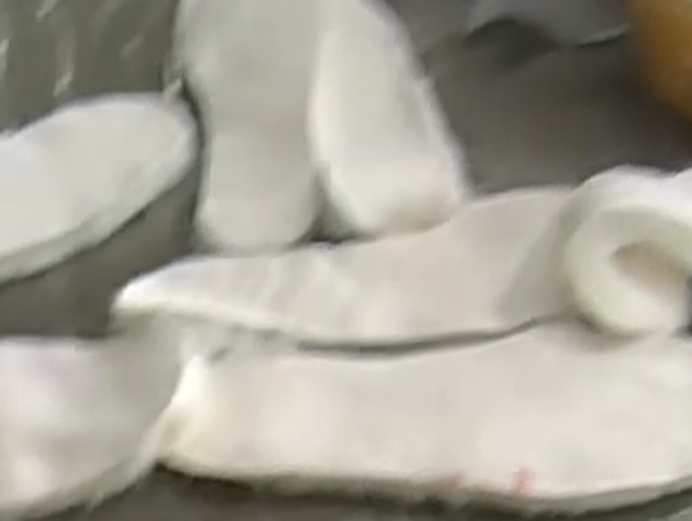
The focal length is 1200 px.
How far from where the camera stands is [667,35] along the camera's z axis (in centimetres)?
65.5

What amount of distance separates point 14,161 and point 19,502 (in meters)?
0.226

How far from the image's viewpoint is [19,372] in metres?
0.588

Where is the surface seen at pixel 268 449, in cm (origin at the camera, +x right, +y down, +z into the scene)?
(-3.4, 8.5, 54.4)

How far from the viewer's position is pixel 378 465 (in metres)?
0.535

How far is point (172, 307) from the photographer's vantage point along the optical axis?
59.1 cm

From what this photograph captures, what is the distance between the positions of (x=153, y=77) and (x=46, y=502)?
31.2cm

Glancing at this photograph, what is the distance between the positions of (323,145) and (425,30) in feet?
0.530

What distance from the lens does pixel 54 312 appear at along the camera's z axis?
0.625m

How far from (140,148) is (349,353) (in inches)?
7.57

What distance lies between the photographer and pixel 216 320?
0.586 metres

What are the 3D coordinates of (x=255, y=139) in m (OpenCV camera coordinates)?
(-0.051, -0.069, 0.687)

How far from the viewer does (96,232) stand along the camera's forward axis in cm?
65.6

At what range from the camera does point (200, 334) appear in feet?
1.875

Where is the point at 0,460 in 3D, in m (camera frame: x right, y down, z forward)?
(-0.152, 0.089, 0.554)

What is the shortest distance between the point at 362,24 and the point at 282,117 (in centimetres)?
9.5

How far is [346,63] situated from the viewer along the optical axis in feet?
2.335

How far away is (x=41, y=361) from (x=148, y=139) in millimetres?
159
